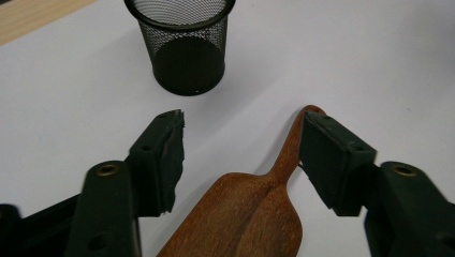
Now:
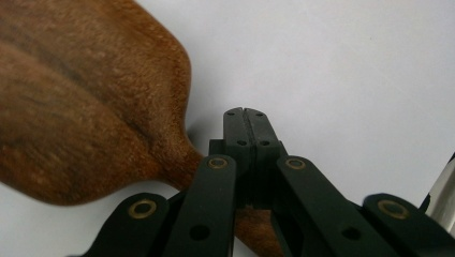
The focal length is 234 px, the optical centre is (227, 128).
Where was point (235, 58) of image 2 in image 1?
[314, 205]
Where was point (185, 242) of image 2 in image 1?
on the gripper
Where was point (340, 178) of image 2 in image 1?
out of view
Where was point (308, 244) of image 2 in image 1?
on the gripper
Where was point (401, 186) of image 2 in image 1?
out of view
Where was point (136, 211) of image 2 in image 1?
on the gripper
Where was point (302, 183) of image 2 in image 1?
on the gripper
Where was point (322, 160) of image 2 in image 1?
out of view
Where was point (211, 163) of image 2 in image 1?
on the gripper
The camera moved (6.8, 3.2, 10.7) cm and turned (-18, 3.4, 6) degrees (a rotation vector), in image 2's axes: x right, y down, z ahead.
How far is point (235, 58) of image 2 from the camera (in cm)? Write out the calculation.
Match in image 1: (314, 205)
Lens distortion: small
Corrected for the turn = (314, 205) rotated by (18, -3.4, -6) degrees = (298, 120)
Disparity in x = 298 − 235 = 63 px
Pixels from centre = 298 − 227 = 71 px
Depth = (focal length × move right − pixels from centre × move ahead) ÷ disparity = (234 × 6.8 − 71 × 10.7) ÷ 63 = (1591.2 − 759.7) ÷ 63 = 831.5 ÷ 63 = 13.2 cm
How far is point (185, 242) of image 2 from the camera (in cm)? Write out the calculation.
Match in image 1: it moves with the camera, so can't triangulate
Depth by eye ≈ 4.7 cm
